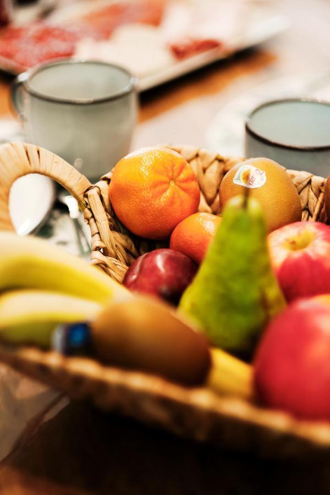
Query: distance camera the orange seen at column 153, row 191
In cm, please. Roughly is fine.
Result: The orange seen at column 153, row 191 sits about 53 cm away.
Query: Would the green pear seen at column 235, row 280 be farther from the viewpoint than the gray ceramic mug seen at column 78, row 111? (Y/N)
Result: N
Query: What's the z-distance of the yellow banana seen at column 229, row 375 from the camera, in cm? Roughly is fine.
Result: 41 cm.
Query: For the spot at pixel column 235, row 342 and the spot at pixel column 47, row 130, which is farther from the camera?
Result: It's the spot at pixel column 47, row 130.
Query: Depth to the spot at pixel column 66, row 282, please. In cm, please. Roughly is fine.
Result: 43 cm, roughly.
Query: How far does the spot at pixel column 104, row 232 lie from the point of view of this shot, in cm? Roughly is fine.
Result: It's about 53 cm away.
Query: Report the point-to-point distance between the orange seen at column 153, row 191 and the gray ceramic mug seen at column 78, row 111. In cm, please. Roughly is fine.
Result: Somewhere around 15 cm.
